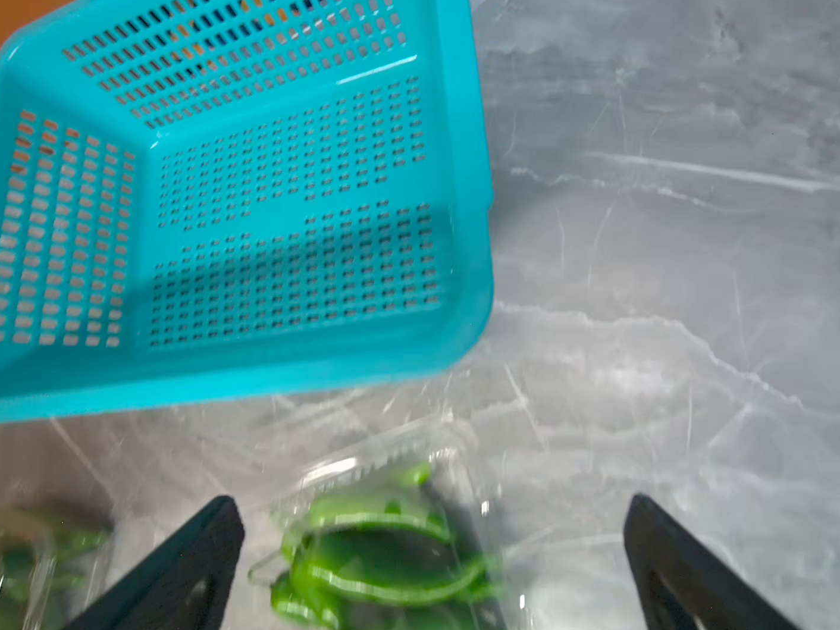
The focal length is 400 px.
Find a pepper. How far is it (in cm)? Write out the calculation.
Location: (379, 567)
Endpoints: (293, 564), (485, 571)
Size in the image = sqrt((485 - 293)**2 + (571 - 564)**2) = 192 px
Physical size ~ 11.2 cm
Depth = focal length * physical size / size in the image = 400 * 11.2 / 192 = 23.3 cm
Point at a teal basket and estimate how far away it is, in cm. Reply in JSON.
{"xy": [225, 229], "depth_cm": 33.8}
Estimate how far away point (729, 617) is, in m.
0.063
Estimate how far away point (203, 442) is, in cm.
31.1
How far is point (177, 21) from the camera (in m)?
0.284
